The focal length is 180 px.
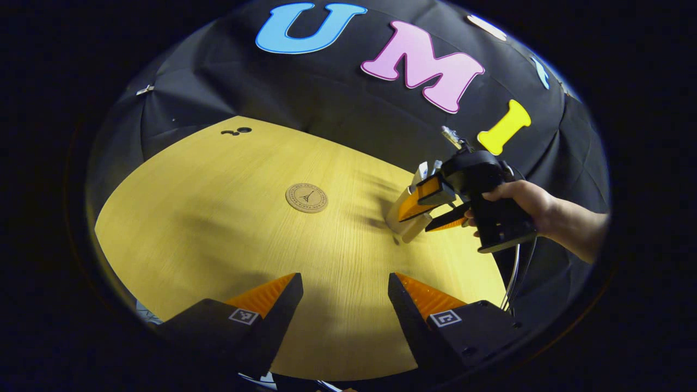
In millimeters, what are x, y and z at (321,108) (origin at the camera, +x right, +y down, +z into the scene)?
(-94, -351, 510)

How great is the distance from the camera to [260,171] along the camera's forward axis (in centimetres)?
36.4

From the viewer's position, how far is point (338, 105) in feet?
1.627

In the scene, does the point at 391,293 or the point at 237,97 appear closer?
the point at 391,293

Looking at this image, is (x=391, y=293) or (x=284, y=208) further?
(x=284, y=208)

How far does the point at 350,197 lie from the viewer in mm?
420

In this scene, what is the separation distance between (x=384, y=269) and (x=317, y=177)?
0.291 metres

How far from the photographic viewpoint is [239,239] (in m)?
0.227

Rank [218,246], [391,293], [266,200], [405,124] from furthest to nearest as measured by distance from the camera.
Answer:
[405,124] → [266,200] → [218,246] → [391,293]

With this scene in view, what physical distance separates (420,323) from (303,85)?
25.62 inches

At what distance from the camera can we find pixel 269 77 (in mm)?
398

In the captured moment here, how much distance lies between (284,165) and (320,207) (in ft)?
0.555

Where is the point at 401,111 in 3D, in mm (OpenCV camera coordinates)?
(168, -326, 483)

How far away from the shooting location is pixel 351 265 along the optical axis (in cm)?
27.4

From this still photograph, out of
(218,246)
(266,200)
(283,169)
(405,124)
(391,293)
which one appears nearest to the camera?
(391,293)

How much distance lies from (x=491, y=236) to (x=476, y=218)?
0.039 metres

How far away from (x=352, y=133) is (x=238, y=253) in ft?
1.789

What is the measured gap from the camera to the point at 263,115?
53.4 centimetres

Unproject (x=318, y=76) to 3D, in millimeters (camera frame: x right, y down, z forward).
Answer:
(-95, -436, 409)

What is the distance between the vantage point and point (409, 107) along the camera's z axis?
0.466 m

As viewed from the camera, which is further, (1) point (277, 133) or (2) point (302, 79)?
(1) point (277, 133)

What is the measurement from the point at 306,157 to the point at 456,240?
20.93 inches

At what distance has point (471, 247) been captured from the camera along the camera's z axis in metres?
0.453
